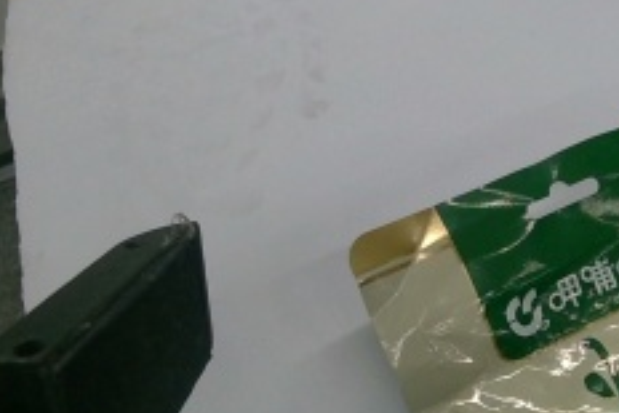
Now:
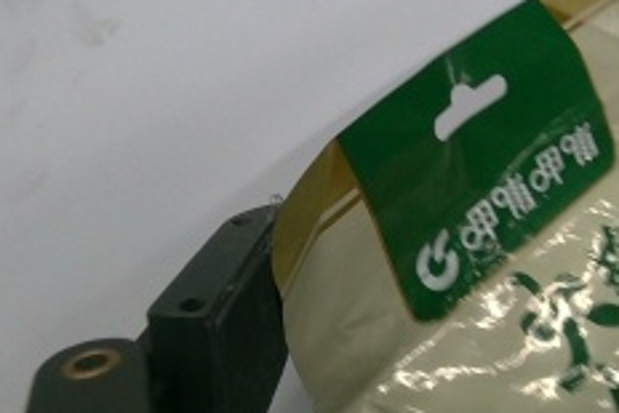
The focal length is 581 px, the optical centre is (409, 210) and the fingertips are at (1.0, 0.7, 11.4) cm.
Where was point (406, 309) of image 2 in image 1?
[494, 344]
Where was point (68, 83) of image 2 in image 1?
[287, 141]
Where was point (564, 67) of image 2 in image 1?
out of view
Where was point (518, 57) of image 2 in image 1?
[612, 166]
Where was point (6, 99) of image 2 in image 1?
[246, 146]
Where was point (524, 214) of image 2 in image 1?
[606, 292]
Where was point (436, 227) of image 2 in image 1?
[526, 286]
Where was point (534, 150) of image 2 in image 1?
out of view
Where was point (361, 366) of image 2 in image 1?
[446, 375]
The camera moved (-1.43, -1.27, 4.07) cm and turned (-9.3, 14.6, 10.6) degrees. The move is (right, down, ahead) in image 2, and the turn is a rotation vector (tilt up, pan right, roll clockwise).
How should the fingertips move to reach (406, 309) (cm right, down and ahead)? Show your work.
Same point in image 1: (494, 344)
Lens distortion: small
With the camera's turn undone = (494, 344) rotated by (9.3, -14.6, -10.6) degrees = (359, 243)
Parallax in y = 243 - 309 = -66 px
Pixels from centre = 243 - 210 = 33 px
Depth = (focal length × move down - pixels from centre × move ahead) / parallax = (581 × (-1.27) - 33 × 4.07) / (-66) = (-737.87 - 134.31) / (-66) = -872.18 / (-66) = 13.2 cm
Right of the camera = (x - centre x) × depth / focal length = (406 - 409) × 13.2 / 581 = -0.1 cm
Down from the camera = (y - centre y) × depth / focal length = (309 - 210) × 13.2 / 581 = 2.2 cm
From the fingertips = (right, down, depth) - fingertips = (-0.1, 2.2, 13.2) - (1.0, 0.7, 11.4) = (-1.1, 1.5, 1.8) cm
Would the fingertips close on that exact spot? no
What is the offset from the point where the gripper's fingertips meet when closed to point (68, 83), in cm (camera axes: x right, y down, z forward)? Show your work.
Same point in image 1: (287, 141)
Lens distortion: small, but the shift is too small to rely on once the turn is undone
Depth ≈ 16.8 cm
Right of the camera = (x - centre x) × depth / focal length = (68 - 409) × 16.8 / 581 = -9.9 cm
Down from the camera = (y - centre y) × depth / focal length = (83 - 210) × 16.8 / 581 = -3.7 cm
From the fingertips = (right, down, depth) - fingertips = (-9.9, -3.7, 16.8) - (1.0, 0.7, 11.4) = (-10.9, -4.4, 5.4) cm
Would the fingertips close on that exact spot? no
